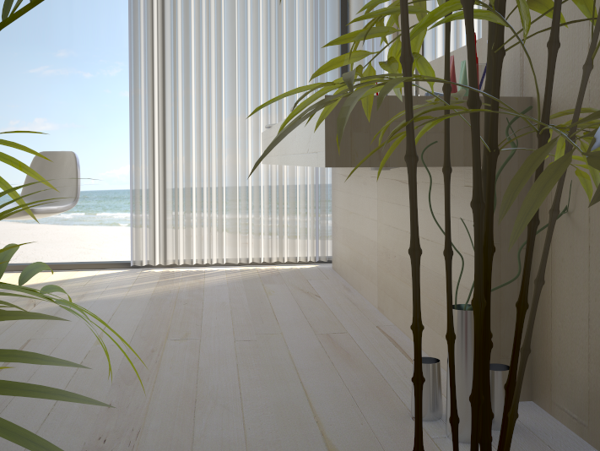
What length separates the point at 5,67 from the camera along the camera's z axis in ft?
44.9

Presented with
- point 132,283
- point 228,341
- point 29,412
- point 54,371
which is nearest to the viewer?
point 29,412

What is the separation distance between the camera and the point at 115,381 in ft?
7.04

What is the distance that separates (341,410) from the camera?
6.13ft

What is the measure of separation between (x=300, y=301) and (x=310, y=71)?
5.15ft

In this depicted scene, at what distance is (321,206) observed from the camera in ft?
14.3

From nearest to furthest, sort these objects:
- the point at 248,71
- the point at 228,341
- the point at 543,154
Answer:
the point at 543,154 → the point at 228,341 → the point at 248,71

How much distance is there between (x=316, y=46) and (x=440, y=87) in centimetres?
180

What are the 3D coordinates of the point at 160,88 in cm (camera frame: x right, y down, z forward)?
(-78, -77, 418)

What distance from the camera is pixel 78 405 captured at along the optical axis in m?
1.94

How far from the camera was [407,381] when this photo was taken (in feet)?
6.91

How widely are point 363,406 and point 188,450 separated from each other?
0.48 metres

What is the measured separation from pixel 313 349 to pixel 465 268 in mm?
682

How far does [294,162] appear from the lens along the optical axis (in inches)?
97.8

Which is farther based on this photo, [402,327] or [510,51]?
[402,327]

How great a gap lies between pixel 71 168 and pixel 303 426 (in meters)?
2.56

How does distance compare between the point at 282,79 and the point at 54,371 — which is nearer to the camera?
the point at 54,371

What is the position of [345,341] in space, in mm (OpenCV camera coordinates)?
(156, 393, 2569)

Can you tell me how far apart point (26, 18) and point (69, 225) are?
12.8 ft

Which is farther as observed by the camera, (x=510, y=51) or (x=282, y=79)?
(x=282, y=79)

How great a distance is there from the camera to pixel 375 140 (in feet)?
5.96

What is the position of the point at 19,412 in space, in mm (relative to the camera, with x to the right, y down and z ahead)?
(-687, 457, 1894)

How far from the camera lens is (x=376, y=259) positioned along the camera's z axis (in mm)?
3100
